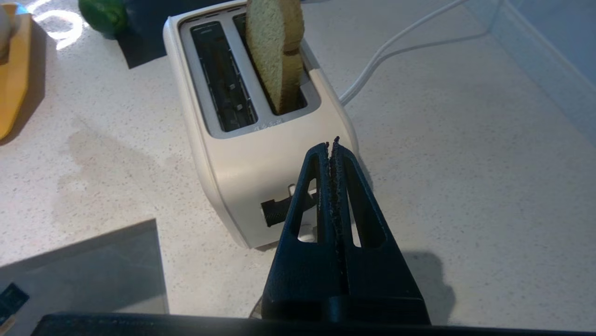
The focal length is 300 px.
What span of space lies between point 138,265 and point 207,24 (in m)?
0.282

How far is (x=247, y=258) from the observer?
345mm

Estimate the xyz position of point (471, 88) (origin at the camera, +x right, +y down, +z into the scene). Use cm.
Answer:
(26.8, -12.5, 46.5)

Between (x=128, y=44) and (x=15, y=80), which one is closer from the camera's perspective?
(x=15, y=80)

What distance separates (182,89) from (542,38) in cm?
52.2

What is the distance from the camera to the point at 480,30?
0.523 m

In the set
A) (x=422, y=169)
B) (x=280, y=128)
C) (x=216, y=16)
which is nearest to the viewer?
(x=280, y=128)

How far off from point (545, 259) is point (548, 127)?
7.89 inches

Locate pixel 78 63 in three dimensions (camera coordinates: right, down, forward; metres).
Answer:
(-0.353, -0.168, 0.474)

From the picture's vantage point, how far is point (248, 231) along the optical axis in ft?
0.853

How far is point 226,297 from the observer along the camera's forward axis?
12.84 inches

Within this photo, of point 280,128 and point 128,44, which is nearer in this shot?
point 280,128

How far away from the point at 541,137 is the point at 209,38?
462 mm

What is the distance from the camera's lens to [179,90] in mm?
252

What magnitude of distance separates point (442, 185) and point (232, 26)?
314 millimetres

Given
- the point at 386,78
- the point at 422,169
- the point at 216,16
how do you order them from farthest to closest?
the point at 386,78, the point at 422,169, the point at 216,16

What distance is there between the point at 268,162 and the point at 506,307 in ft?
1.037

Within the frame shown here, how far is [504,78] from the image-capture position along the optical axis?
47.5 centimetres

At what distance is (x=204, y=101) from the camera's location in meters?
0.245

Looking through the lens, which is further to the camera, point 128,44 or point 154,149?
point 128,44

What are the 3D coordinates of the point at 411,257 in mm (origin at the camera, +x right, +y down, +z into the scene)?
(130, 103, 350)

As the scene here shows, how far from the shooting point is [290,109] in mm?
259

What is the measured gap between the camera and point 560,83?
441mm
